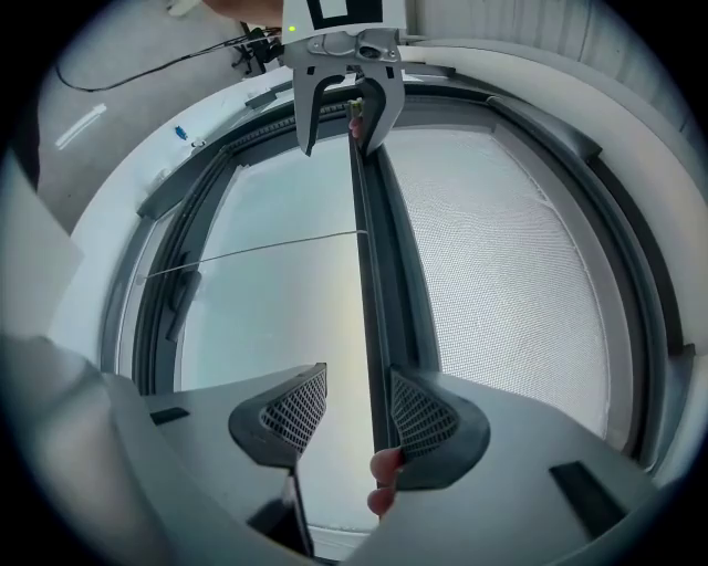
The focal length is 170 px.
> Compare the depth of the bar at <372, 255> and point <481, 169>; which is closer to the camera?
bar at <372, 255>
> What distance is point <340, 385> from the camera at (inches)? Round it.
7
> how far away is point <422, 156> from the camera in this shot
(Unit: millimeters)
280
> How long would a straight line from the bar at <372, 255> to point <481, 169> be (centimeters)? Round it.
33
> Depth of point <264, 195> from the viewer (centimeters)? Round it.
31
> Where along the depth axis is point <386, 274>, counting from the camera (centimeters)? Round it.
13
